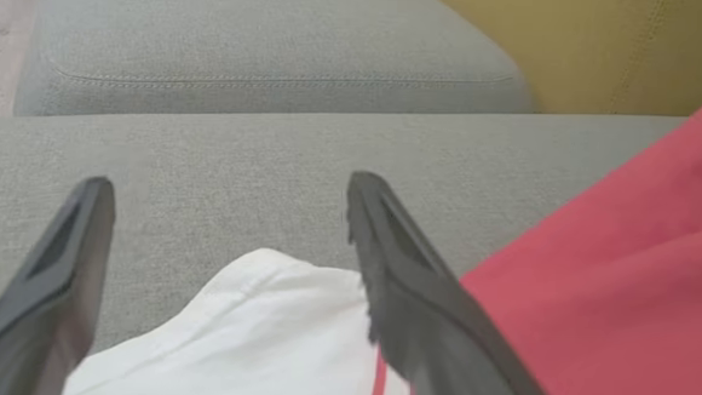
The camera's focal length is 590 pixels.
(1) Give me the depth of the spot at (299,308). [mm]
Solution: 249 millimeters.
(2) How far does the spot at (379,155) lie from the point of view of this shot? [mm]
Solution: 388 millimeters.
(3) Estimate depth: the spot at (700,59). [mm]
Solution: 671 millimeters.
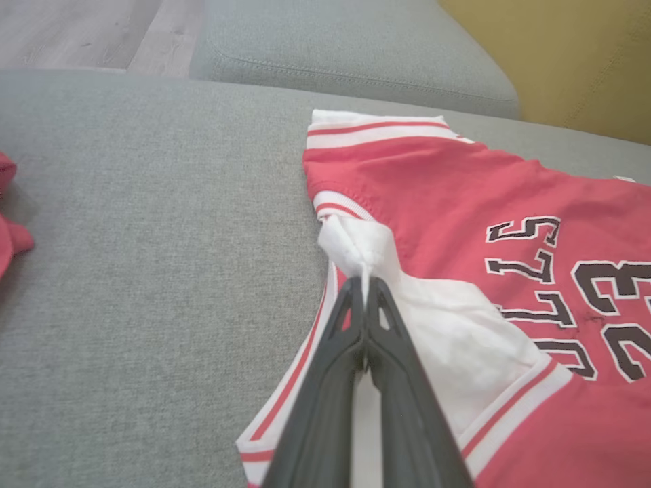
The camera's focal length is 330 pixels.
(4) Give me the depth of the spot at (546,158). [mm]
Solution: 324 millimeters.
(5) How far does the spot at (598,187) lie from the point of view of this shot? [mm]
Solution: 264 millimeters.
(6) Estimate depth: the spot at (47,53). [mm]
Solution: 1046 millimeters.
